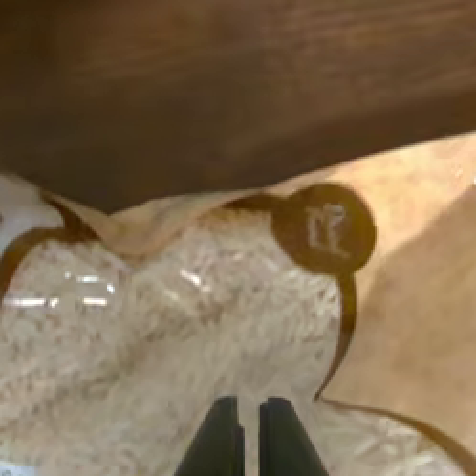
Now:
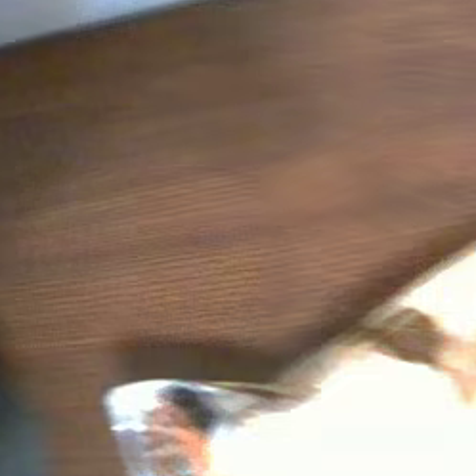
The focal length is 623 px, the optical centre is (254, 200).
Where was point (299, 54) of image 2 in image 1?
[106, 63]
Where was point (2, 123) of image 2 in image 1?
out of view
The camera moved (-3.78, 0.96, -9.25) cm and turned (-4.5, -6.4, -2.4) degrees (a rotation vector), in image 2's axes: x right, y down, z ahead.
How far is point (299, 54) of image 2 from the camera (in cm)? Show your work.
Match in image 1: (106, 63)
Lens distortion: small
Corrected for the turn = (106, 63) rotated by (4.5, 6.4, 2.4) degrees = (182, 9)
Disparity in x = 182 - 299 = -117 px
Pixels from centre = 182 - 254 = -72 px
Depth = (focal length * move right - pixels from centre * move ahead) / disparity = (623 * (-3.78) - (-72) * (-9.25)) / (-117) = (-2354.94 - 666) / (-117) = -3020.94 / (-117) = 25.8 cm
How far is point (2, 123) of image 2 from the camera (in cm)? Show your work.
Match in image 1: out of view, so can't triangulate
Depth: about 29.0 cm
